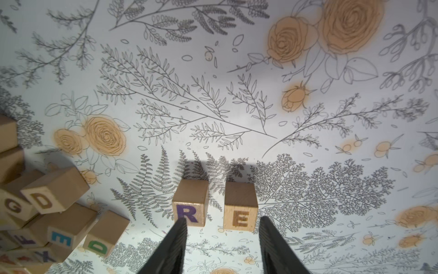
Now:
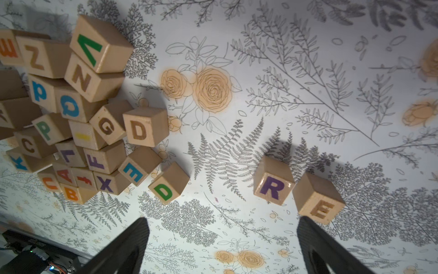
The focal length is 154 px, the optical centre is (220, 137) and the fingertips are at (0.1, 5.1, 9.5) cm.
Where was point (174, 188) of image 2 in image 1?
[105, 241]
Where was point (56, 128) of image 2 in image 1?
out of view
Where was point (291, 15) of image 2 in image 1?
[134, 48]
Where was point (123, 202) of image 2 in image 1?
[85, 261]
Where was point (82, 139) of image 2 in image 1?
[1, 223]
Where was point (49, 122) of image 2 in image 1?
out of view
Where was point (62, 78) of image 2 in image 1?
out of view
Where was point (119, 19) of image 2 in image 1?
out of view
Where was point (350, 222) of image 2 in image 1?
[291, 214]
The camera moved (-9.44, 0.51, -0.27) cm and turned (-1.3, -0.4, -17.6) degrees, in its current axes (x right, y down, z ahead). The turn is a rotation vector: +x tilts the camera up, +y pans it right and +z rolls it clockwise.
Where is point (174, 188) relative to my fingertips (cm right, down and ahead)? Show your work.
Match in image 1: (105, 241)
Lens distortion: small
Corrected for the turn = (105, 241) rotated by (1.3, 0.4, 17.6) degrees = (83, 197)
Parallax in x = 83 - 174 = -91 px
Pixels from centre = 83 - 220 = -137 px
Depth = (focal length × move right - pixels from centre × move ahead) / parallax = (154 × (-9.44) - (-137) × (-0.27)) / (-91) = (-1453.76 - 36.99) / (-91) = -1490.75 / (-91) = 16.4 cm
Right of the camera ≈ -5.0 cm
Down from the camera ≈ 5.1 cm
Offset = (right, down, depth) - fingertips = (-5.0, 5.1, 16.4) - (0.1, 5.1, 9.5) = (-5.1, 0.0, 6.9) cm
If I closed now, would that point be between the fingertips? no
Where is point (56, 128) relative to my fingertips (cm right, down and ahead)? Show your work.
Match in image 1: out of view, so can't triangulate
Depth ≈ 16.7 cm
Right of the camera ≈ -18.0 cm
Down from the camera ≈ -0.9 cm
Offset = (right, down, depth) - fingertips = (-18.0, -0.9, 16.7) - (0.1, 5.1, 9.5) = (-18.1, -6.0, 7.2) cm
If I closed now, would that point be between the fingertips? no
